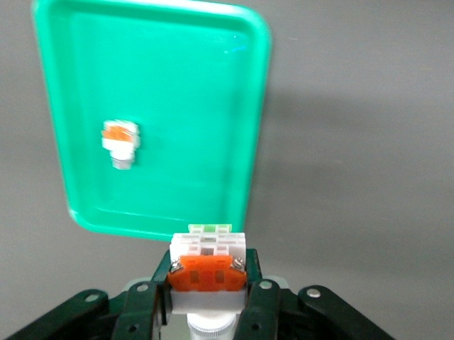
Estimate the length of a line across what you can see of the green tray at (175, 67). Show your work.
Actual span ≈ 26.8 cm
Opposite edges: (52, 120), (259, 120)
Span in the image = 259 - 52 = 207 px
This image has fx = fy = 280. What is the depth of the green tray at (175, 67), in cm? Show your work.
Distance = focal length * actual span / span in the image = 280 * 26.8 / 207 = 36.3 cm
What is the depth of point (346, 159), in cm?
38.6
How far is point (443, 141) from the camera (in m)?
0.37
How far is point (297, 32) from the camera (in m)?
0.32
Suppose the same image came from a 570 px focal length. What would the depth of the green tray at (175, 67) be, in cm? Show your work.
Distance = focal length * actual span / span in the image = 570 * 26.8 / 207 = 73.8 cm
